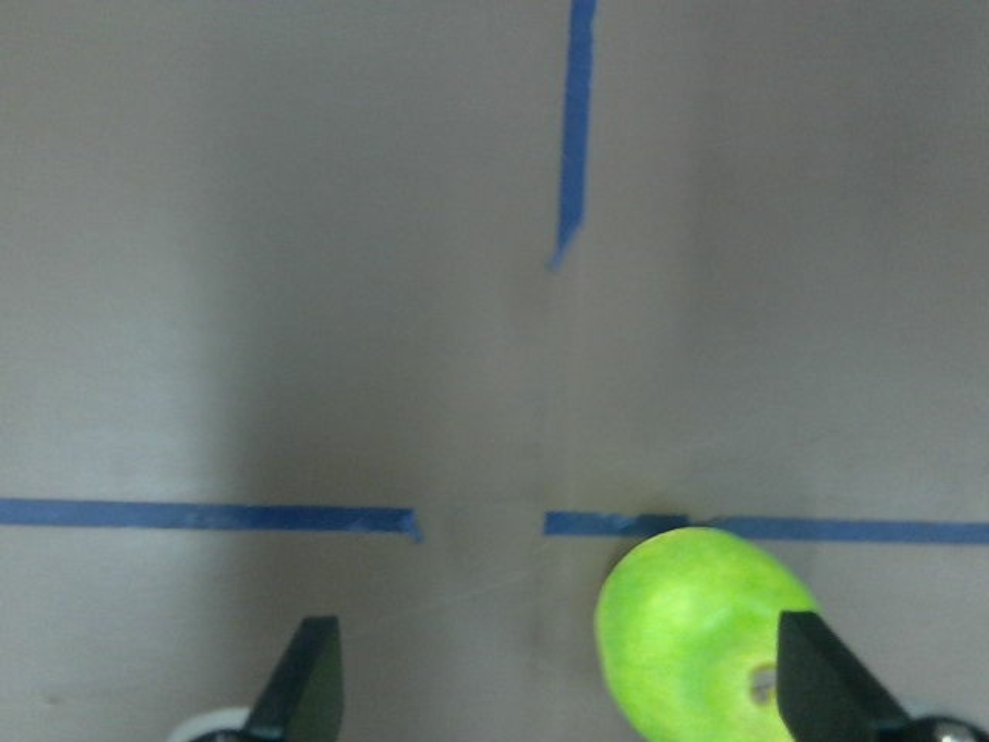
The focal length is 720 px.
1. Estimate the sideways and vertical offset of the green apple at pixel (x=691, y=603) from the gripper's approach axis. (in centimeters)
It's 5.1 cm right and 2.7 cm down.
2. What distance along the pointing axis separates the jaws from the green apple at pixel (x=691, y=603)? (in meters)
Close to 0.074 m.
